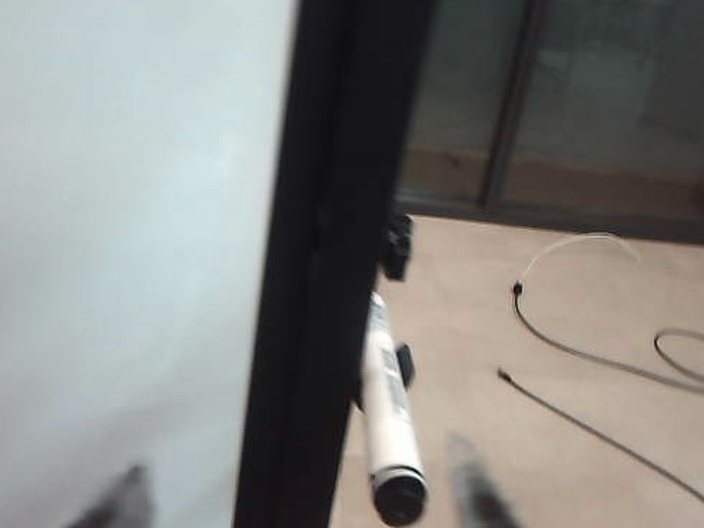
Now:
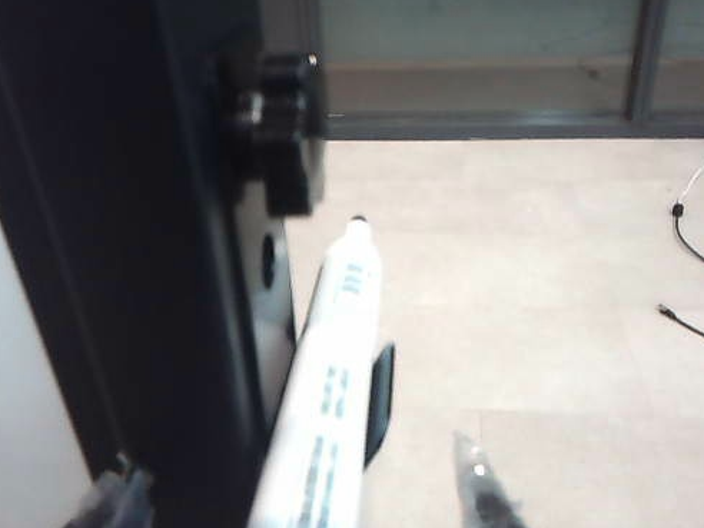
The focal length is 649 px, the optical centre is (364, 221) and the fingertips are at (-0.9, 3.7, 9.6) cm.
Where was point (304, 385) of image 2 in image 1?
[375, 355]
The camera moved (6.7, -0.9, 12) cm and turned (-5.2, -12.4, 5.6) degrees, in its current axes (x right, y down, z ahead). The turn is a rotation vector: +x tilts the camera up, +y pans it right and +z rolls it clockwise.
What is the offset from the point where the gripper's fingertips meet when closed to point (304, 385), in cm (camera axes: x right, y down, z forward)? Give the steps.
Same point in image 1: (375, 355)
Lens distortion: small
With the camera's turn undone = (375, 355) rotated by (5.2, 12.4, -5.6) degrees = (527, 289)
Parallax in x = 527 - 304 = 223 px
Pixels from centre = 527 - 364 = 163 px
Depth = (focal length * move right - pixels from centre * move ahead) / parallax = (649 * 6.7 - 163 * 12) / 223 = (4348.3 - 1956) / 223 = 2392.3 / 223 = 10.7 cm
Right of the camera = (x - centre x) * depth / focal length = (304 - 364) * 10.7 / 649 = -1.0 cm
Down from the camera = (y - centre y) * depth / focal length = (385 - 221) * 10.7 / 649 = 2.7 cm
Offset = (right, down, depth) - fingertips = (-1.0, 2.7, 10.7) - (-0.9, 3.7, 9.6) = (-0.1, -1.0, 1.1) cm
Would the fingertips close on that exact spot? maybe
